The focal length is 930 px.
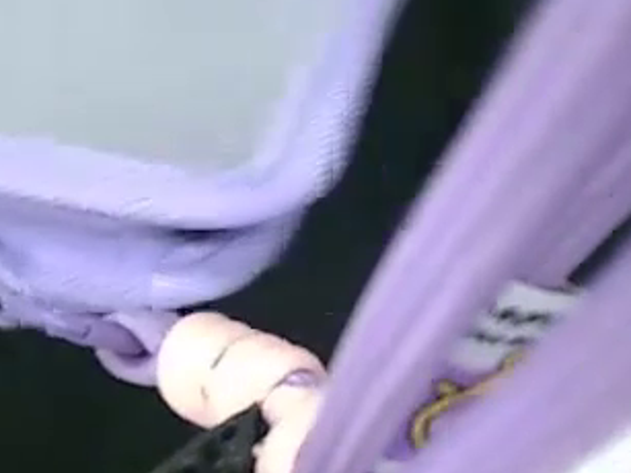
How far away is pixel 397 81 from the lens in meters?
0.276

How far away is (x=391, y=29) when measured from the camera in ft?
0.920

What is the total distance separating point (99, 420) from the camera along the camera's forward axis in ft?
0.822

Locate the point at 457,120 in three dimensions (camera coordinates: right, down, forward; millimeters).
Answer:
(41, -34, 272)

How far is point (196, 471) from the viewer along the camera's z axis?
0.111 metres

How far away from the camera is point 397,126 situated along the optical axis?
0.272 metres

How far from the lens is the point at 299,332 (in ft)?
0.839

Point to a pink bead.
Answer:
(220,367)

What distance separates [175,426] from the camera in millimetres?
249

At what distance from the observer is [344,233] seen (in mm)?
263
